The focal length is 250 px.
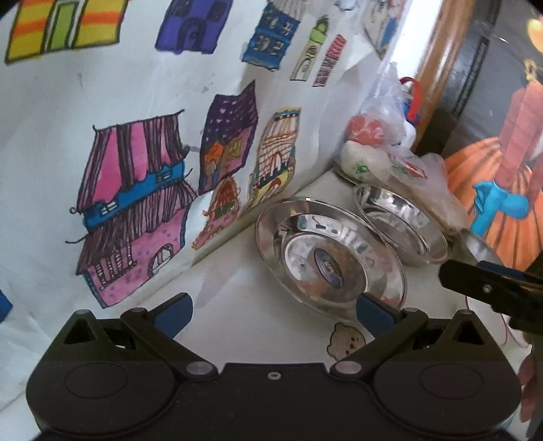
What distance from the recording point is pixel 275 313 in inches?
7.41

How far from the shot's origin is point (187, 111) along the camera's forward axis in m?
0.105

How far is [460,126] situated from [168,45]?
0.864 meters

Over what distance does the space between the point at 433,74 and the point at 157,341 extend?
2.176ft

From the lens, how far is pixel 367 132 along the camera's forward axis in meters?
0.404

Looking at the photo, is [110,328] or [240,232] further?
[240,232]

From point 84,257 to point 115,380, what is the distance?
0.250ft

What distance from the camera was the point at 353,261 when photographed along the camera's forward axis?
26.6 centimetres

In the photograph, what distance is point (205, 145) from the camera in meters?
0.131

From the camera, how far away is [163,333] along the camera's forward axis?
7.5 centimetres

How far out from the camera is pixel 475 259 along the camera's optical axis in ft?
0.963

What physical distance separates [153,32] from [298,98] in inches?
6.37

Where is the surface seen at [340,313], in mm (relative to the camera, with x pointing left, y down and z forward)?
(-56, 67, 201)

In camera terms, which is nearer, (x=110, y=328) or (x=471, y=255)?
(x=110, y=328)

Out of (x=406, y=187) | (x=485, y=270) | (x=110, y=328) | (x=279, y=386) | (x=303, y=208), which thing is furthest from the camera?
(x=406, y=187)

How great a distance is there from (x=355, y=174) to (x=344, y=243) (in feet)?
0.555

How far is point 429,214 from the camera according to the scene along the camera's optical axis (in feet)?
1.282

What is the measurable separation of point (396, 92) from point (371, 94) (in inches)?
2.07

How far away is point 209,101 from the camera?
113mm

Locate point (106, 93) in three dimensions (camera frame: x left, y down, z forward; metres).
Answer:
(0.060, -0.050, 0.065)

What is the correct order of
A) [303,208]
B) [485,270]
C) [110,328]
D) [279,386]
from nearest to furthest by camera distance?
1. [279,386]
2. [110,328]
3. [485,270]
4. [303,208]

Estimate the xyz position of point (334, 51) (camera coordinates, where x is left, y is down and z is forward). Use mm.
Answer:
(-61, -183, 201)

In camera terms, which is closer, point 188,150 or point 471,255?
point 188,150
